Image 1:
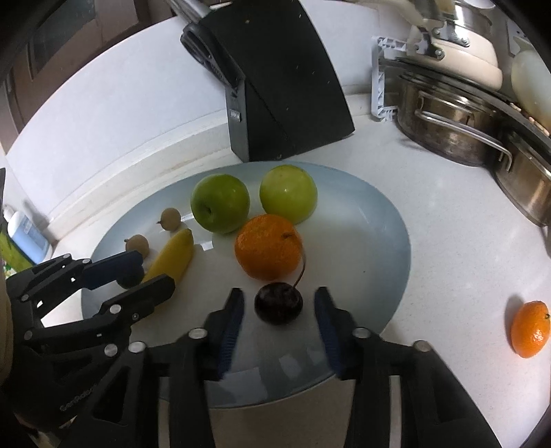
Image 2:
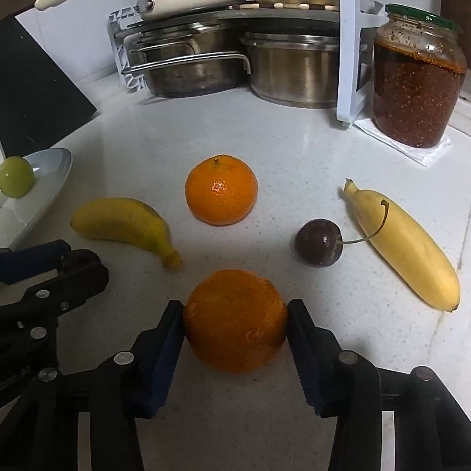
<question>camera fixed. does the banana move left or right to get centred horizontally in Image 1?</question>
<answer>right</answer>
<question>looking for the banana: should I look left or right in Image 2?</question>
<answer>right</answer>
